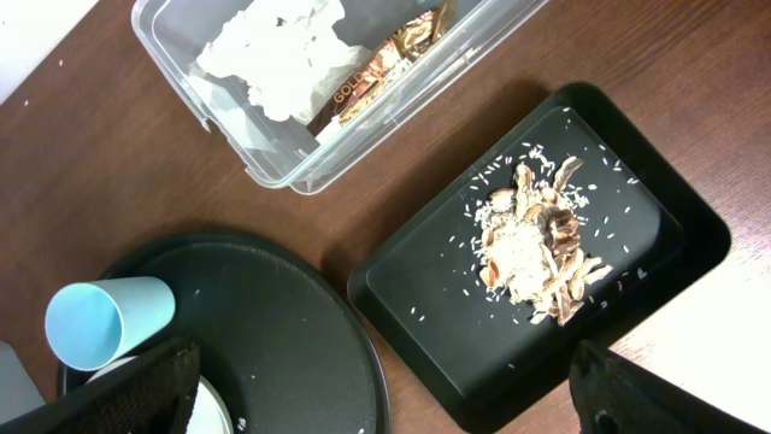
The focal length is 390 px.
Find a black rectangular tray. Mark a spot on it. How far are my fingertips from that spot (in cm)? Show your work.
Where the fingertips would meet: pixel (381, 359), depth ~ 9.5 cm
Black rectangular tray: pixel (488, 361), depth ~ 36.8 cm
Forward = object depth - fingertip depth = 36.8 - 9.5 = 27.3 cm
Right of the fingertips ~ 10.1 cm
Down from the fingertips ~ 10.3 cm
Total distance = sqrt(forward**2 + right**2 + down**2) = sqrt(27.3**2 + 10.1**2 + 10.3**2) = 30.9 cm
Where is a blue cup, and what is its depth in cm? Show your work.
Pixel: (105, 314)
Edges: (105, 280), (114, 358)
Apparent span = sqrt((114 - 105)**2 + (358 - 280)**2) = 79 px
Actual span ~ 6.9 cm
Depth = focal length * actual span / apparent span = 390 * 6.9 / 79 = 34.1 cm
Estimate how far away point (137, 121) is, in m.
0.418
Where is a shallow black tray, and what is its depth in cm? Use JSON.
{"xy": [290, 365], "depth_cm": 39.7}
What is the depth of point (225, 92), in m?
0.358
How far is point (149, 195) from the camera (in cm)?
41.8
